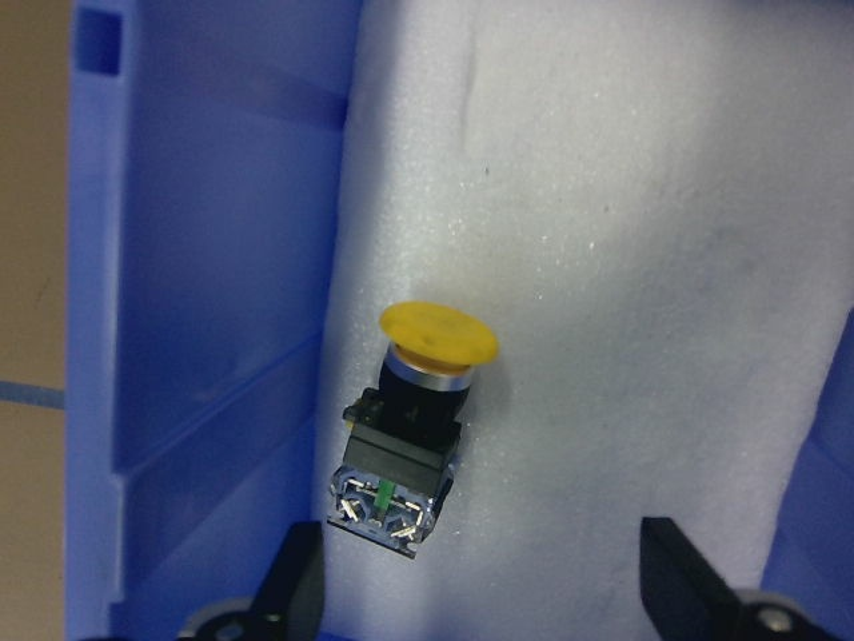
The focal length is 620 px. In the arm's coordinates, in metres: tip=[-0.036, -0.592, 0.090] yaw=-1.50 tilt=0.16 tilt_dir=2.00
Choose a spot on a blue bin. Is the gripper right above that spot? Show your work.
Blue bin: at (208, 106)
Spot straight below the gripper: (492, 453)
Gap right in the picture: about -0.054 m
Gap up in the picture: about 0.108 m
Picture right, in the arm's axes = (cos(yaw), sin(yaw)) = (cos(-1.50), sin(-1.50)) = (0.071, -0.997)
Picture up, in the arm's axes = (-sin(yaw), cos(yaw)) = (0.997, 0.071)
Move = gap right * picture right + gap up * picture up = -0.054 * (0.071, -0.997) + 0.108 * (0.997, 0.071) = (0.104, 0.062) m
Goal = tip + move = (-0.036, -0.592) + (0.104, 0.062) = (0.068, -0.530) m
Length of the move = sqrt(0.104^2 + 0.062^2) = 0.121 m
Lined up (within 0.02 m)? 0.121 >= 0.02, so no
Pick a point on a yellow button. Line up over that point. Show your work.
Yellow button: at (443, 334)
Spot straight below the gripper: (492, 453)
Gap right in the picture: about -0.014 m
Gap up in the picture: about 0.047 m
Picture right, in the arm's axes = (cos(yaw), sin(yaw)) = (cos(-1.50), sin(-1.50)) = (0.071, -0.997)
Picture up, in the arm's axes = (-sin(yaw), cos(yaw)) = (0.997, 0.071)
Move = gap right * picture right + gap up * picture up = -0.014 * (0.071, -0.997) + 0.047 * (0.997, 0.071) = (0.046, 0.017) m
Goal = tip + move = (-0.036, -0.592) + (0.046, 0.017) = (0.010, -0.575) m
Length of the move = sqrt(0.046^2 + 0.017^2) = 0.049 m
Lined up already (within 0.02 m)? 0.049 >= 0.02, so no
